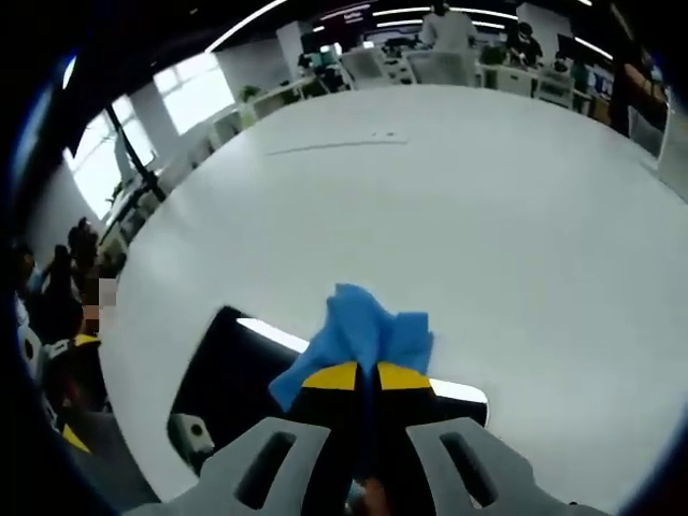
(1) The surface at x=260, y=267 is how far from the camera in meters? Digits only.
Solution: 0.212
(2) How far back from the lens is the surface at x=267, y=215 in meters? Digits only.
Solution: 0.266
(3) distance the surface at x=215, y=218 and the surface at x=345, y=124
Measure in meters. Digits only.
Solution: 0.327
(4) Distance from the surface at x=483, y=186 to the surface at x=260, y=267 in meters? Digits only.
Solution: 0.250
(5) Which is nearer to the camera, would you say: the surface at x=483, y=186 or the surface at x=538, y=316?
Solution: surface at x=538, y=316
(6) The surface at x=177, y=180 is how far from the camera in meters? Digits only.
Solution: 3.203
